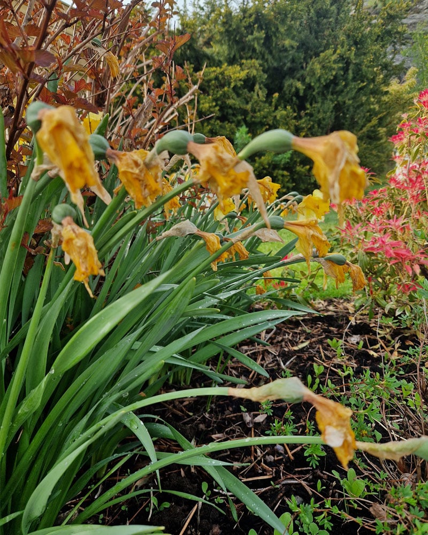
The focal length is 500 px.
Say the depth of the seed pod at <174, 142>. 22.3 centimetres.
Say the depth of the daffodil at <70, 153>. 19.8 centimetres.
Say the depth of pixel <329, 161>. 20.2 centimetres.
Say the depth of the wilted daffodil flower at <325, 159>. 20.3 centimetres.
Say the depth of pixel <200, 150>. 22.2 centimetres.
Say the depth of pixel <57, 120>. 19.5 centimetres.
